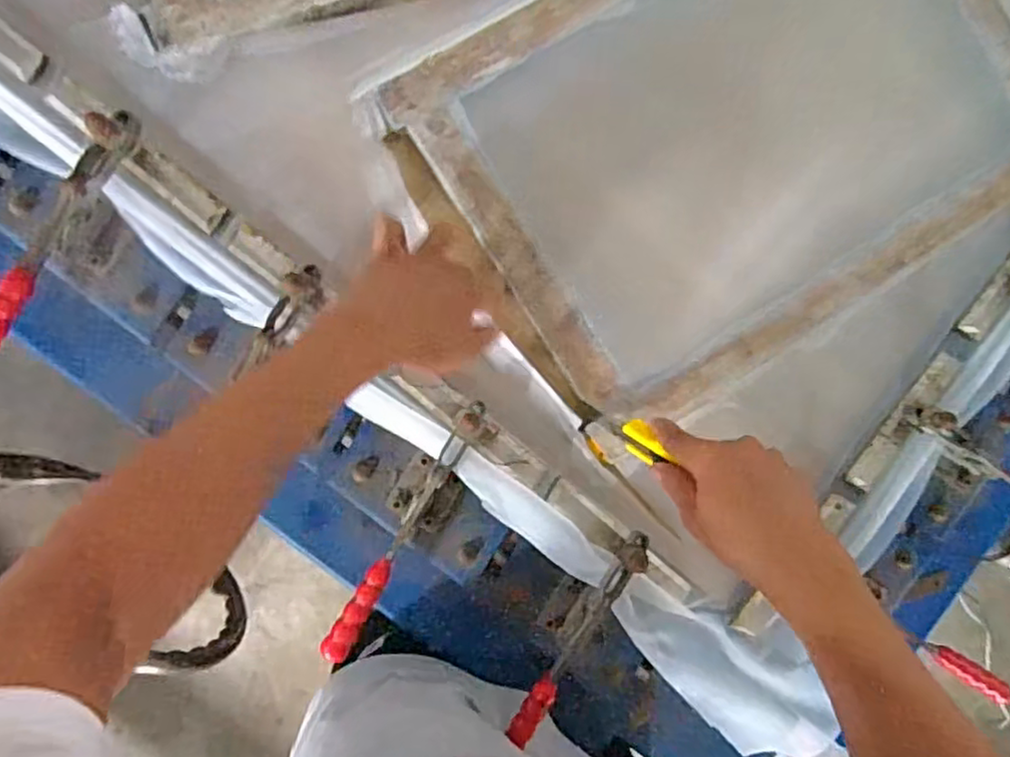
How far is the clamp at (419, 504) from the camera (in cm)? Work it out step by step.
Opposite edges: (482, 404), (327, 662)
Real span ~ 23.9 cm
Span in the image = sqrt((482 - 327)**2 + (662 - 404)**2) = 301 px
Focal length ~ 670 px
Distance = focal length * real span / span in the image = 670 * 23.9 / 301 = 53.2 cm
